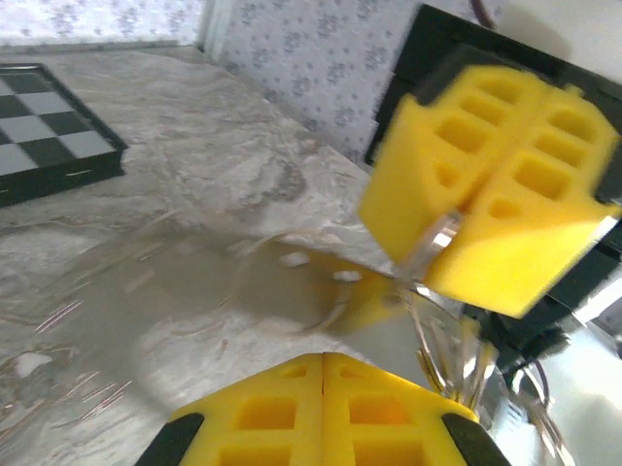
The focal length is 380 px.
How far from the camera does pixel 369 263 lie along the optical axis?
0.542m

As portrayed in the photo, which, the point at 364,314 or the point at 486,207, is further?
the point at 364,314

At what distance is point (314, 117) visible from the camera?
2.712ft

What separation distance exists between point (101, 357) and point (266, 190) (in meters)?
0.316

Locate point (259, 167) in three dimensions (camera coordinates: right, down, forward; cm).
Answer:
(-8.8, -10.3, 59.2)

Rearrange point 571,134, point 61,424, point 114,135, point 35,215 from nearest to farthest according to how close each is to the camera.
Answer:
point 571,134, point 61,424, point 35,215, point 114,135

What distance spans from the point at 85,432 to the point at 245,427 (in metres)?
0.274

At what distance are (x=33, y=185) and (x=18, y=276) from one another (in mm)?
98

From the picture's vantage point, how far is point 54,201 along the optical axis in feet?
1.293

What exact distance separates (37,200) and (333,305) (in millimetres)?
337

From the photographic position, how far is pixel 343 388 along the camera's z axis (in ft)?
0.236

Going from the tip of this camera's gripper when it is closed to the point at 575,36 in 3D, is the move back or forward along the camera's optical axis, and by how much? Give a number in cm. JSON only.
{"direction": "forward", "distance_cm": 2.7}

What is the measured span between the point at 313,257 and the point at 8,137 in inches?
13.84

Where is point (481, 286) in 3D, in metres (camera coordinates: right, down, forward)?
(0.035, 0.011, 0.079)

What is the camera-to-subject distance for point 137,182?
462 millimetres

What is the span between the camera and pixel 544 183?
8.2 cm

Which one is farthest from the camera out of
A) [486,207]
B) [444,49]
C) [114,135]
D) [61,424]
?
[114,135]

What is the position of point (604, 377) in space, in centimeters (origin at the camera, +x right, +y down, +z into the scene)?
(44.9, 22.4, 58.7)

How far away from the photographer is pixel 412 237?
0.253 ft

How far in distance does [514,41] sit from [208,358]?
0.330 meters

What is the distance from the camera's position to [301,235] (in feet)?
1.712

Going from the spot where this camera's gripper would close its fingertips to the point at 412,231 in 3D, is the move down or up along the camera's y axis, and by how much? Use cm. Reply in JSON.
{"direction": "up", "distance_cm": 3.5}

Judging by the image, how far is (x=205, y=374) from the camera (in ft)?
1.104

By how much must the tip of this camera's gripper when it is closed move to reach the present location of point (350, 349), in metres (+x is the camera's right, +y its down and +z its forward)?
(0.037, 0.093, 0.330)

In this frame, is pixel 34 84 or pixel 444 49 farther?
pixel 34 84

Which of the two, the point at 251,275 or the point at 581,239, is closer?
the point at 581,239

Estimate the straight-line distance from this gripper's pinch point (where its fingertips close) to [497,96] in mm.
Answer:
85
